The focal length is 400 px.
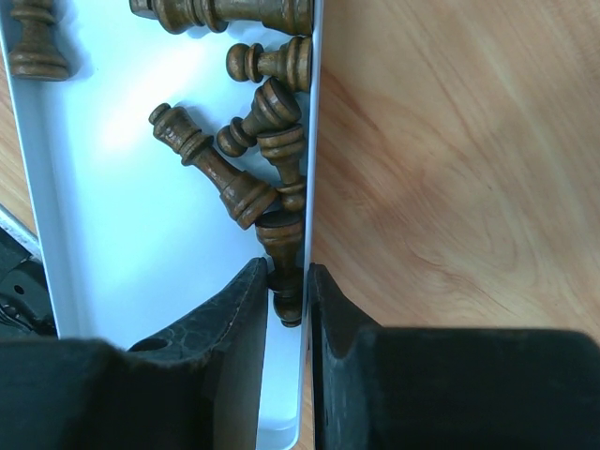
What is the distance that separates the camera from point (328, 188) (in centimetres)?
15.6

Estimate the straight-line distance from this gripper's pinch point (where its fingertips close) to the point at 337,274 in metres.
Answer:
0.033

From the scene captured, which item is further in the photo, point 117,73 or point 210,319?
point 117,73

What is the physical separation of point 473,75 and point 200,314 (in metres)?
0.109

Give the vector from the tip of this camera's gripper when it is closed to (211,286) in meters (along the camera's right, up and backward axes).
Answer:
(-0.032, -0.008, -0.015)

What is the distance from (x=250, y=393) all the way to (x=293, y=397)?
0.229 feet

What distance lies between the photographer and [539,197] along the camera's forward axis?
0.140 m

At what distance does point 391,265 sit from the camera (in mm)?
166

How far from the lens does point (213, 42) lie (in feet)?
0.402

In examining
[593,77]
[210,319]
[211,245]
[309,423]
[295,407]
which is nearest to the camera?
[210,319]

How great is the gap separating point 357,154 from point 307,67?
46 millimetres

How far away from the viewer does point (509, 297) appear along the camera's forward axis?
16.1 centimetres

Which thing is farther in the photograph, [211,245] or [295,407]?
[295,407]

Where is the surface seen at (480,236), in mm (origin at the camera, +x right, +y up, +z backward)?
(68, -4, -151)

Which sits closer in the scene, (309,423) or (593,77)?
(593,77)

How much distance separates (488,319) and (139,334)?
0.500 ft

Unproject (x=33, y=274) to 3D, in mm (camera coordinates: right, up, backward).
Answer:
(-142, -26, -214)

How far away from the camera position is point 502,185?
141 millimetres

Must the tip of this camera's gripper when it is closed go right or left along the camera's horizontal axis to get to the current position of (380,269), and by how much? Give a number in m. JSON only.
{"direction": "right", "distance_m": 0.038}

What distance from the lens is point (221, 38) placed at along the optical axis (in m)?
0.122

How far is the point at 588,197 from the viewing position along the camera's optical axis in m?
0.136

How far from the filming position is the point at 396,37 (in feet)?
0.415

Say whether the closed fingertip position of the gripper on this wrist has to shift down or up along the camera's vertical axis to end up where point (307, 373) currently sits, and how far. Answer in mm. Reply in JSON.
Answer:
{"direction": "down", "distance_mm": 50}

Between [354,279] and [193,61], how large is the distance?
106 millimetres

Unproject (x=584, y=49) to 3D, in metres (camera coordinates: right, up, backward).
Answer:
(0.084, 0.052, -0.116)

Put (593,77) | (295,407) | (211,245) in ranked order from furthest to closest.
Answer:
1. (295,407)
2. (211,245)
3. (593,77)

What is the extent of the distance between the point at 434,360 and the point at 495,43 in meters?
0.121
